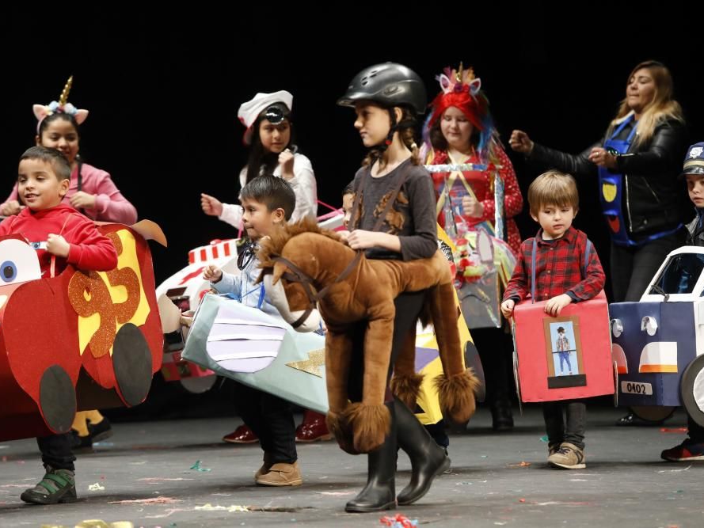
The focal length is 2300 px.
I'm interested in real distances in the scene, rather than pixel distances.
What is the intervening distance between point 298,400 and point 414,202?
176cm

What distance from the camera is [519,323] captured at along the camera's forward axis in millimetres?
8027

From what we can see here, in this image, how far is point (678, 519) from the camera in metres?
5.44

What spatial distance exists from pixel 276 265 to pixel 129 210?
4016 mm

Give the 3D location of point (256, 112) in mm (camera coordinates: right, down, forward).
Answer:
(-432, -685, 10357)

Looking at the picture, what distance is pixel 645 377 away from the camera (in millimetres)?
7979

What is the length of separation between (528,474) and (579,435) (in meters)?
0.46

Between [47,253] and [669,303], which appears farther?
[669,303]

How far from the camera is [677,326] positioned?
7.87 m

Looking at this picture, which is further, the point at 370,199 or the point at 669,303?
the point at 669,303

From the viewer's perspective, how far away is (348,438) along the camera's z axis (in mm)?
5852

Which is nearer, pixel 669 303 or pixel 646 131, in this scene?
pixel 669 303

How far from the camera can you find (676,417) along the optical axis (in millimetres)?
11416

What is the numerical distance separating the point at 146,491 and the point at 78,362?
2.40 feet

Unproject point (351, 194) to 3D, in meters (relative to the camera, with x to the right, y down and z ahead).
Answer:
(0.00, -0.27, 9.04)

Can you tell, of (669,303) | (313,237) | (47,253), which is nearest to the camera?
(313,237)

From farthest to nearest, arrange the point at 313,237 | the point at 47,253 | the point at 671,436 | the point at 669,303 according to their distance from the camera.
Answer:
the point at 671,436
the point at 669,303
the point at 47,253
the point at 313,237

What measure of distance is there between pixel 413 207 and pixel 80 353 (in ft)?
3.89

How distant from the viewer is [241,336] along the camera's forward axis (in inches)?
302

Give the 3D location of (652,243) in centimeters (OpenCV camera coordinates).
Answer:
(131, -9, 999)

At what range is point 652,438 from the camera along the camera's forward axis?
31.7ft

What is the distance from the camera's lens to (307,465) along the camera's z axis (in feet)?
28.0

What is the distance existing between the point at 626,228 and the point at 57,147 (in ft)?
8.23
